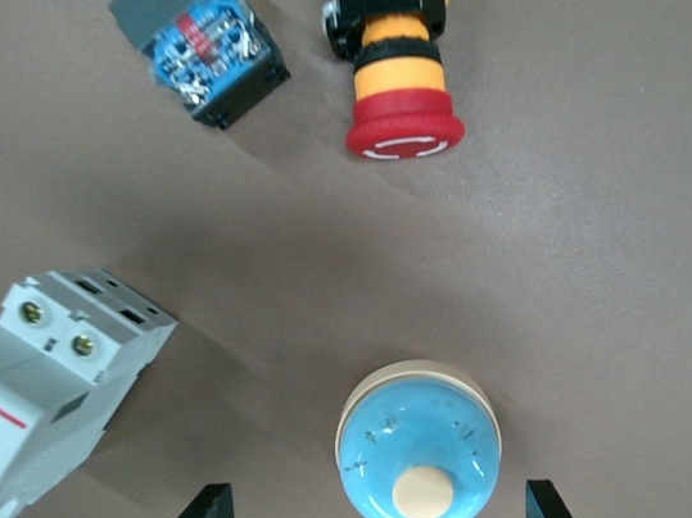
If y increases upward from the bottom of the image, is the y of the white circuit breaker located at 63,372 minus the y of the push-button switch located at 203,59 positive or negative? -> negative
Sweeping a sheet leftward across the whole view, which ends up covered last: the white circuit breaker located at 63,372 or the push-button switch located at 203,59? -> the white circuit breaker
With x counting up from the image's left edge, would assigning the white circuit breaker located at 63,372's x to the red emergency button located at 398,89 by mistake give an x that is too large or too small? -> too small
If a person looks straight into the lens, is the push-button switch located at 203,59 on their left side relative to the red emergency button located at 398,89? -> no
